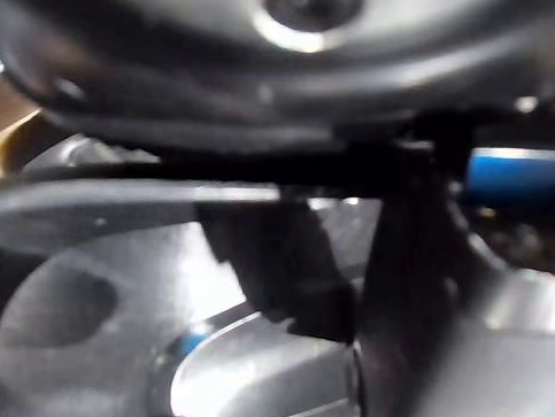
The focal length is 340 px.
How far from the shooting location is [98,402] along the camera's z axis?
14.0 centimetres

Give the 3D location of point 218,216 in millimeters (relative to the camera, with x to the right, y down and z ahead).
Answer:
(-14, 2, 85)

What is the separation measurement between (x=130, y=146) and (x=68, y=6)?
0.022 meters

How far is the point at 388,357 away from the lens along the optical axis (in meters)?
0.058

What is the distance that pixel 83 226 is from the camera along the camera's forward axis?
9.7 cm

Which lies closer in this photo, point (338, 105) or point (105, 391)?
point (338, 105)

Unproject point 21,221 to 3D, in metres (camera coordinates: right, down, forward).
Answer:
(-0.055, 0.003, 0.078)

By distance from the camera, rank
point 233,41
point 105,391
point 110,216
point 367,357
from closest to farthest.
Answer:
1. point 233,41
2. point 367,357
3. point 110,216
4. point 105,391

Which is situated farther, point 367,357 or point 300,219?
point 300,219

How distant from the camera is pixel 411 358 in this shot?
5.2 cm

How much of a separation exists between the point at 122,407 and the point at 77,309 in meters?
0.053

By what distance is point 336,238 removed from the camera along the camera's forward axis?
11.0 centimetres

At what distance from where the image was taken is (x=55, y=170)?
0.210ft

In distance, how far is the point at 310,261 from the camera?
0.094 m

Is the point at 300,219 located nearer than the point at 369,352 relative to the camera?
No

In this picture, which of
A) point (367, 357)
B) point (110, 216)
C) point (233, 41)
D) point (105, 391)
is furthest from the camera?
point (105, 391)

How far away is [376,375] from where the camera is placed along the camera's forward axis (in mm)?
62

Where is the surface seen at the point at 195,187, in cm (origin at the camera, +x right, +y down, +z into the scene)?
(-1.5, -0.4, 6.6)

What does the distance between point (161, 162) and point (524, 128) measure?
0.192 feet

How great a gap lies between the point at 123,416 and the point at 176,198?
0.131 meters

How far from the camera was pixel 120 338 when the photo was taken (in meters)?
0.134

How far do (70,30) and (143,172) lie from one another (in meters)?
0.025

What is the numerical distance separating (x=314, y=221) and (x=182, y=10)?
2.38 inches
